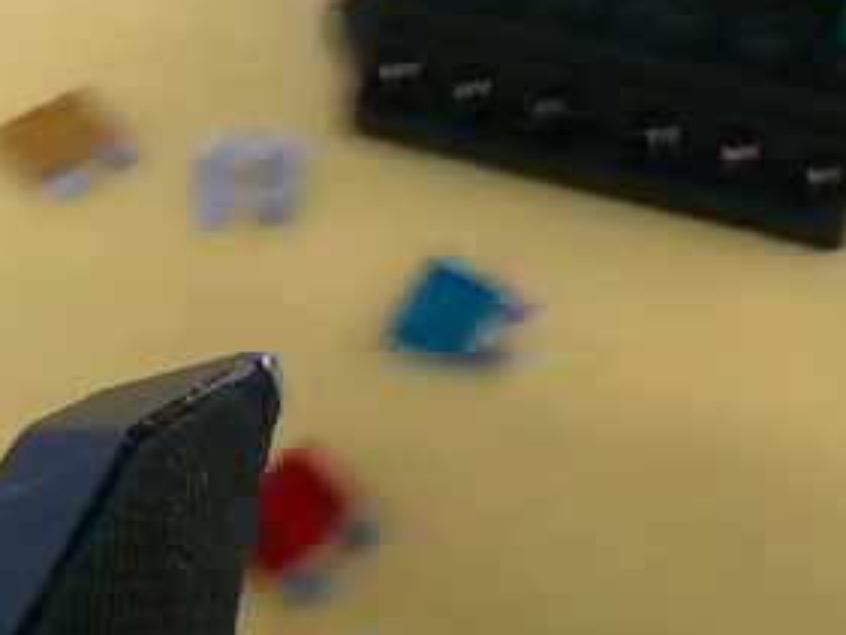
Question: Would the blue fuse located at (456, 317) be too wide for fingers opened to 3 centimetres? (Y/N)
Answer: N.

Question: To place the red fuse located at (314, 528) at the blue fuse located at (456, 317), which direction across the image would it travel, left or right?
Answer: Right.

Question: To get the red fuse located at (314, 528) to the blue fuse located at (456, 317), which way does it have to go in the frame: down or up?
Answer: Up.

